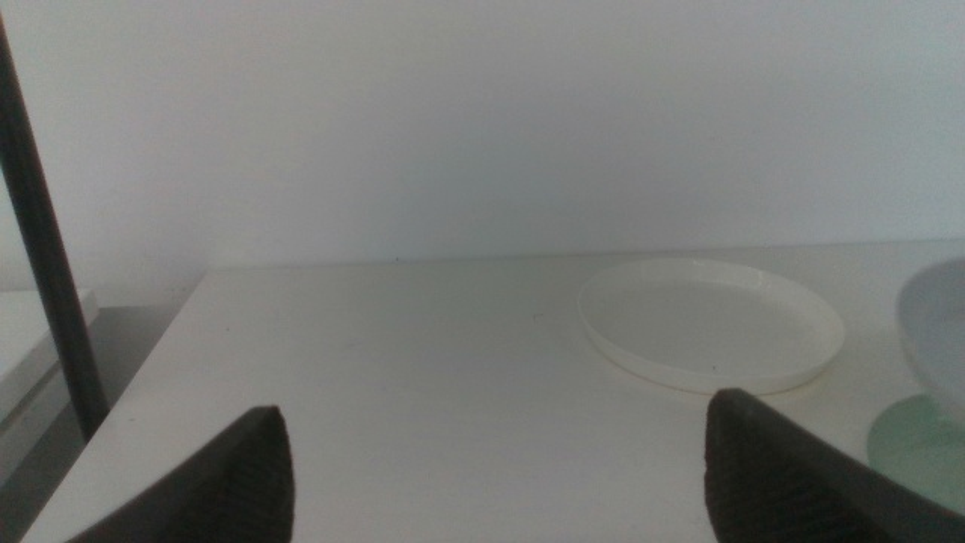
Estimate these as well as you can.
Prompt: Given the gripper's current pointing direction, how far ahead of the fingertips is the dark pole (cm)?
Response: 28.5 centimeters.

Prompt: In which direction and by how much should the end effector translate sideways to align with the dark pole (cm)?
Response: 25.9 centimeters left.

